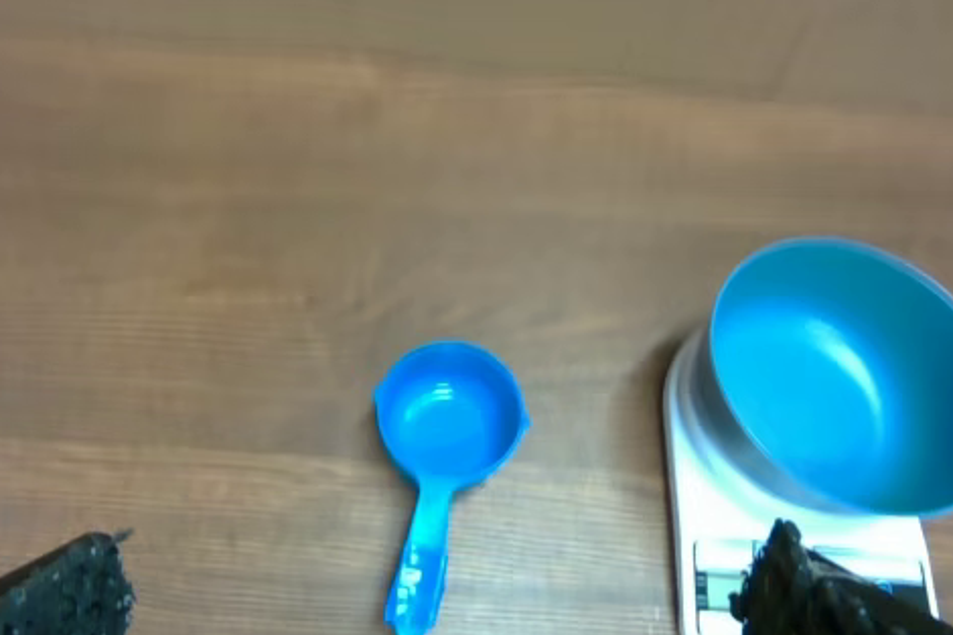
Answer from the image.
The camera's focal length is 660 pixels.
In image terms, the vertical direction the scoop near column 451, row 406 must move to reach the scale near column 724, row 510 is down.
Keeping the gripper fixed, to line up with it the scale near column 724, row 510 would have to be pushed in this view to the left.
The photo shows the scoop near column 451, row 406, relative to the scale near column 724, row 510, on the left.
